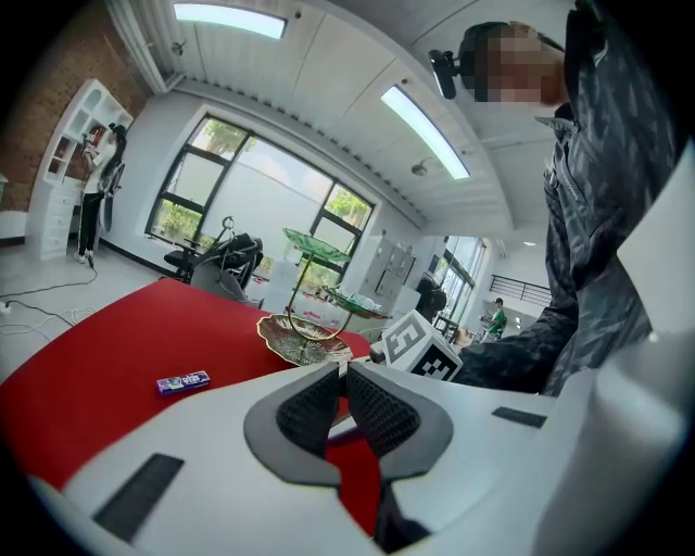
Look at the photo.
From the viewpoint of this photo, the spot at pixel (420, 277) is three hundred seventy-two centimetres away.
The spot at pixel (319, 205) is more remote from the camera than the spot at pixel (429, 185) by forty-seven centimetres.
The segment joining the spot at pixel (349, 285) and the spot at pixel (371, 242) has a length of eighty-six centimetres.
Of the spot at pixel (371, 242) and the spot at pixel (321, 333), the one in front from the camera's view is the spot at pixel (321, 333).
The estimated depth of the spot at pixel (349, 285) from the camera is two hundred ninety-eight centimetres.
